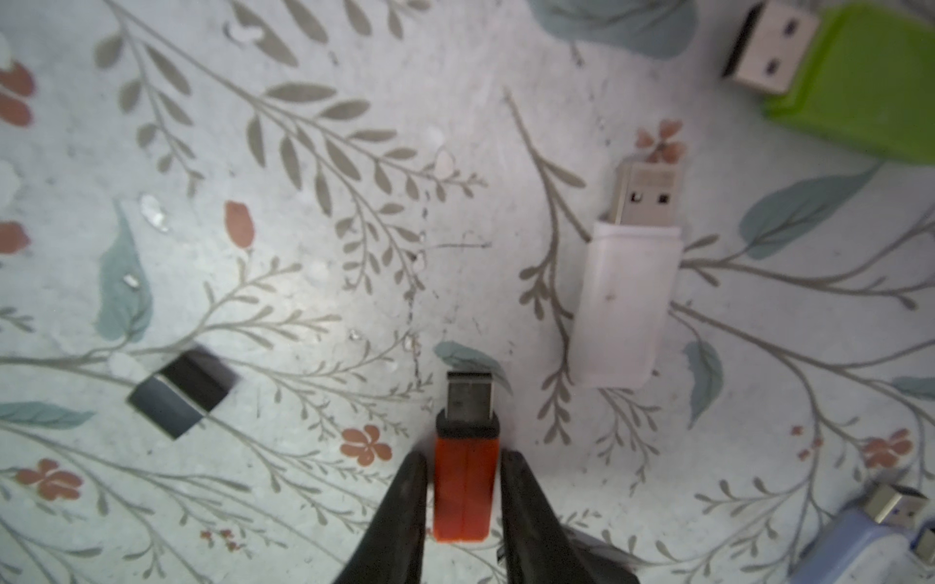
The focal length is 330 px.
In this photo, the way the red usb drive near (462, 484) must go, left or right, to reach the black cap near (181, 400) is left.
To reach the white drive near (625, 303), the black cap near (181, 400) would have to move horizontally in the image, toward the right.
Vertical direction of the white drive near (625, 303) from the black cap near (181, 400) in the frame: up
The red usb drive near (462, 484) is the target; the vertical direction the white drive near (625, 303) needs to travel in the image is down.
